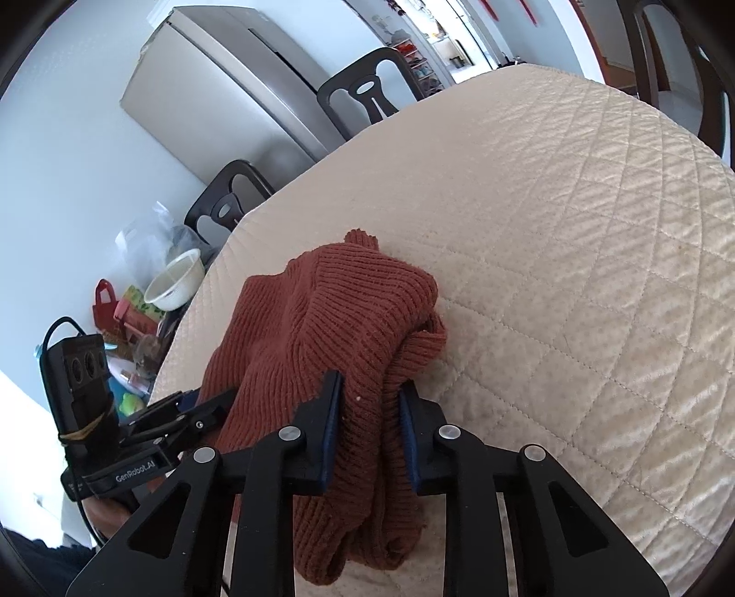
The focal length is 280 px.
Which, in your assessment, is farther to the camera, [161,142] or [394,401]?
[161,142]

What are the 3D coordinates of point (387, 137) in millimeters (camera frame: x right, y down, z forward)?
(35, -283, 407)

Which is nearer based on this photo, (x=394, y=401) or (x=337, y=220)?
(x=394, y=401)

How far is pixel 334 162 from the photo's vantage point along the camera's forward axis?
20.18 inches

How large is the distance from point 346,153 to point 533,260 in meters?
0.484

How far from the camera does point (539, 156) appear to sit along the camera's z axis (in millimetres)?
166

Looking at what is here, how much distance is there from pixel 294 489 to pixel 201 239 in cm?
108.4

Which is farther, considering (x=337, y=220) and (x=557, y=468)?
(x=337, y=220)

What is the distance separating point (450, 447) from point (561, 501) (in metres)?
0.038

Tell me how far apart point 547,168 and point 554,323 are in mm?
127

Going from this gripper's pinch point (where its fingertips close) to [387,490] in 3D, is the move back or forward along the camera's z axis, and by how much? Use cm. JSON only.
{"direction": "back", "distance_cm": 3.2}

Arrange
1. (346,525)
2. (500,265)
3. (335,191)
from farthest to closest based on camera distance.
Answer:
(335,191), (500,265), (346,525)

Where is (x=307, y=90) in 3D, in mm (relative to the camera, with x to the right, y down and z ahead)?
(-282, -1058, 1048)

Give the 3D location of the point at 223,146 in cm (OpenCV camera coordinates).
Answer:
(-64.5, -73.3, 100.7)

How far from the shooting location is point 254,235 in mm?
550

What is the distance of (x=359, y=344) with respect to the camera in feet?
0.379

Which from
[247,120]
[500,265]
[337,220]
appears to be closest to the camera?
[500,265]

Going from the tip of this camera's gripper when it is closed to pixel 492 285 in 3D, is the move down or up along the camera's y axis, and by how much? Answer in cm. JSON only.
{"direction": "up", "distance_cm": 4.9}

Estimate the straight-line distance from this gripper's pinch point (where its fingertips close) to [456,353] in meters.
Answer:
0.045

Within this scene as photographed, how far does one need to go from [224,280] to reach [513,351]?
515 mm

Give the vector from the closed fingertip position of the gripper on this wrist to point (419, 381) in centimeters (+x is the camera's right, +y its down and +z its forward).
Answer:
(2.5, 0.0, 0.6)

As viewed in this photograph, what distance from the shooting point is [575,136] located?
151mm

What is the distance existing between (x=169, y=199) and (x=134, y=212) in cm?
19.4

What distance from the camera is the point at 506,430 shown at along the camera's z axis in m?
0.096

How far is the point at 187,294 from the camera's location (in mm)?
643

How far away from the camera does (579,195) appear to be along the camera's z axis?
127 mm

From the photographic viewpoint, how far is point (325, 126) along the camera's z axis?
3.446 ft
